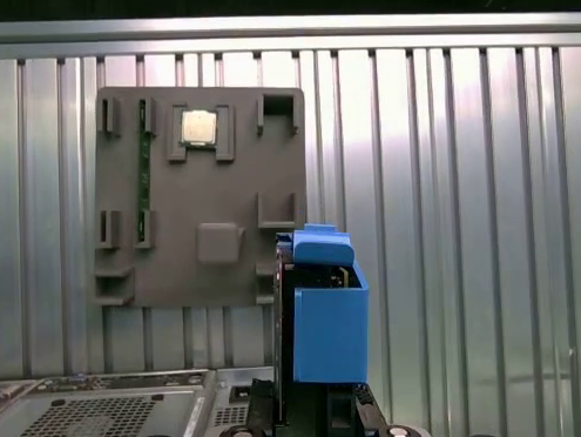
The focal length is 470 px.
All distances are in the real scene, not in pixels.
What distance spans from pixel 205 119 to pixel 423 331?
0.999 feet

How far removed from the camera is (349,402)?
131 mm

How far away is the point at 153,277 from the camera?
0.455 meters

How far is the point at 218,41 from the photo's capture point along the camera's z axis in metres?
0.463

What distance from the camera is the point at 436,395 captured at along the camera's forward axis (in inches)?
18.89

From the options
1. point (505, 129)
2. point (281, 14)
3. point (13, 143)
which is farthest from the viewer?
point (281, 14)

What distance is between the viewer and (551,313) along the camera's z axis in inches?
19.09

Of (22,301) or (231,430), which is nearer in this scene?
(231,430)

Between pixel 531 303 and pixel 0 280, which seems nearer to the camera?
pixel 0 280

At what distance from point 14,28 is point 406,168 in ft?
1.379

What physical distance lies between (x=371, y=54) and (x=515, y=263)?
0.264m

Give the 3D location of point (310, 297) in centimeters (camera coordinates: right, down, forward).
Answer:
(0.5, 2.1, 12.6)

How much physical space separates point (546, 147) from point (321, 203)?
9.68 inches

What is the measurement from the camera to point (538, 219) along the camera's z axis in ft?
1.588

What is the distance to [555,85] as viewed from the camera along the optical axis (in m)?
0.489

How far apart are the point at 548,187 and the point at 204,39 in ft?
1.274

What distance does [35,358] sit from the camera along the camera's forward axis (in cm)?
45.5

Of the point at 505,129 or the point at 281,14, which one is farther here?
the point at 281,14

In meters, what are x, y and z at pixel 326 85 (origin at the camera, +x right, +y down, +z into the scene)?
(0.037, -0.137, 0.472)

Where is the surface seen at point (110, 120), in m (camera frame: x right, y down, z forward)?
(-0.169, -0.092, 0.431)

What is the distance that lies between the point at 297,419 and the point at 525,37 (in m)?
0.496

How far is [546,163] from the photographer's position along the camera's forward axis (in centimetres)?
48.5

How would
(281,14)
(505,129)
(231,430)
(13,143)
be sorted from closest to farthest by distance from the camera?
(231,430)
(13,143)
(505,129)
(281,14)
